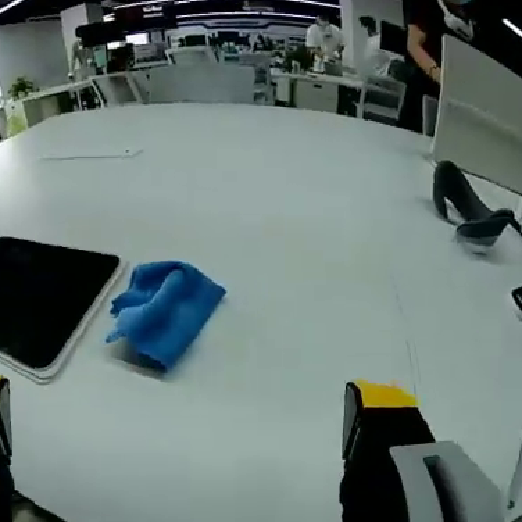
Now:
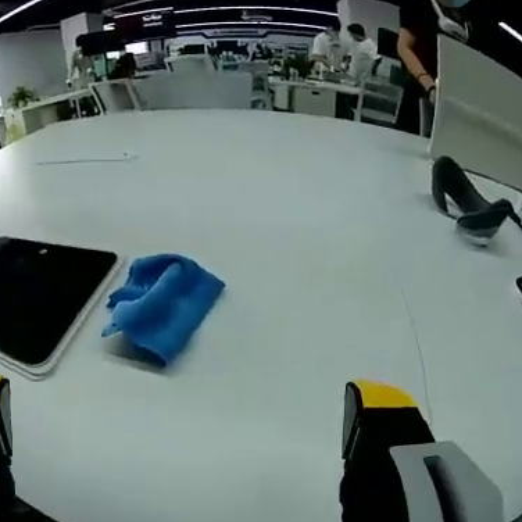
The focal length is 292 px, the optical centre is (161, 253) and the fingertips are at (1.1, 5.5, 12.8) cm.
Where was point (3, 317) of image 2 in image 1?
[8, 320]
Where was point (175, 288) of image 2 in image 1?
[177, 294]
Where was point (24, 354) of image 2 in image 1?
[29, 358]
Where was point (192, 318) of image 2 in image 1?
[193, 324]
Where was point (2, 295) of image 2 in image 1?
[6, 297]
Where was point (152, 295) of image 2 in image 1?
[154, 302]
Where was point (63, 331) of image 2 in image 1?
[67, 335]
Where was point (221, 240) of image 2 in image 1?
[221, 243]
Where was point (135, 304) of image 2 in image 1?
[138, 312]
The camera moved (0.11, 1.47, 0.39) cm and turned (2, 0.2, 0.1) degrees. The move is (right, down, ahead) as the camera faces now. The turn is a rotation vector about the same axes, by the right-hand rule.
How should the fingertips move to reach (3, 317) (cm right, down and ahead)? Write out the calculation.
In image 1: (8, 320)
Lens distortion: too large to triangulate
Estimated depth ≈ 26.1 cm
Right of the camera ≈ -16.1 cm
Down from the camera ≈ 6.5 cm
Offset = (right, down, depth) - fingertips = (-16.1, 6.5, 26.1) - (1.1, 5.5, 12.8) = (-17.2, 1.0, 13.3) cm
Would closing now pinch that exact spot? no
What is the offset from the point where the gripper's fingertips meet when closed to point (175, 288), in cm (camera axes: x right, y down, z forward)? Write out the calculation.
In image 1: (177, 294)
Lens distortion: small
Corrected for the turn = (177, 294) rotated by (-2, -0.2, -0.1) degrees = (176, 304)
Shift in y = 304 - 288 = 16 px
Pixels from centre = 304 - 253 = 51 px
Depth = (focal length · move down - pixels from centre · move ahead) / shift = (292 · 1.47 - 51 · 0.39) / 16 = (429.24 - 19.89) / 16 = 409.35 / 16 = 25.6 cm
Right of the camera = (x - centre x) · depth / focal length = (175 - 161) · 25.6 / 292 = 1.2 cm
Down from the camera = (y - centre y) · depth / focal length = (288 - 253) · 25.6 / 292 = 3.1 cm
Offset = (right, down, depth) - fingertips = (1.2, 3.1, 25.6) - (1.1, 5.5, 12.8) = (0.1, -2.4, 12.8) cm
Would closing now pinch that exact spot? no
